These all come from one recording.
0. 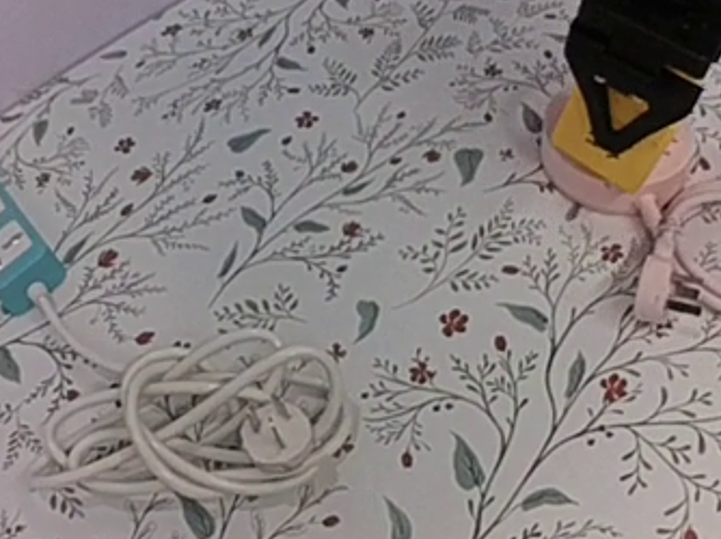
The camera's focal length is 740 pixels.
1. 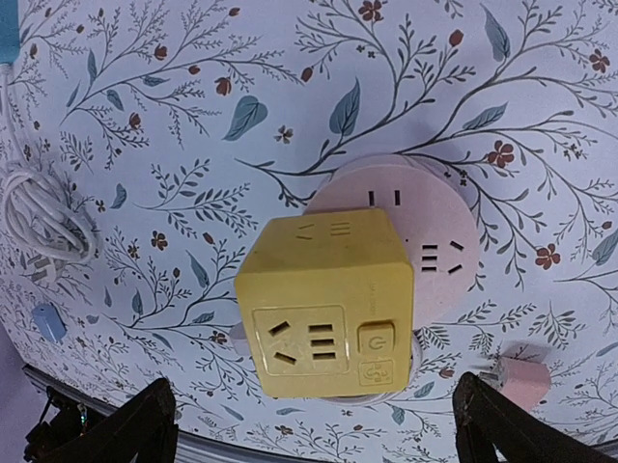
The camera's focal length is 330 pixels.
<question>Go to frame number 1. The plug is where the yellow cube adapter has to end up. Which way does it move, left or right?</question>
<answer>right</answer>
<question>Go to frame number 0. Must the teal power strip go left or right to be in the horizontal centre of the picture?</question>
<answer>right</answer>
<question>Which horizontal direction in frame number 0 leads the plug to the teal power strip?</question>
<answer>left</answer>
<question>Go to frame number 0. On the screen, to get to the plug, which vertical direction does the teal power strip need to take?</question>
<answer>down</answer>
